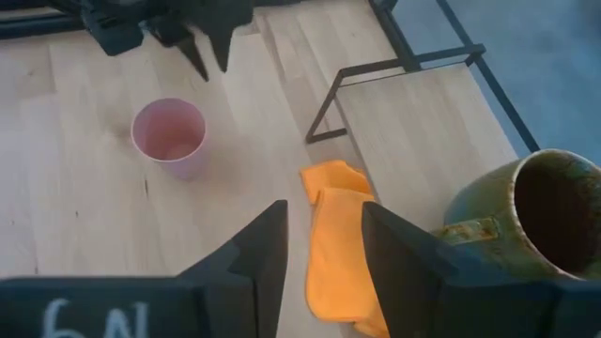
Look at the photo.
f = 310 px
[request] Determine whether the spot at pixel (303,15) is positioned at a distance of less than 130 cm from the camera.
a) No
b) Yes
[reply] b
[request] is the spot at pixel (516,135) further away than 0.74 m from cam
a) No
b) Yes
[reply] b
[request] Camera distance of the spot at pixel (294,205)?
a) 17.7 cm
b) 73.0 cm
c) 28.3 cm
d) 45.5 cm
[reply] d
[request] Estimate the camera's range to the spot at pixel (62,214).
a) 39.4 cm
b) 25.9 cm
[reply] a
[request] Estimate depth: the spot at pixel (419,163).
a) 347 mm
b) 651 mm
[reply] a
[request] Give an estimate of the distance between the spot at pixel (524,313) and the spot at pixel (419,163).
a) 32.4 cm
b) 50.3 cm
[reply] a
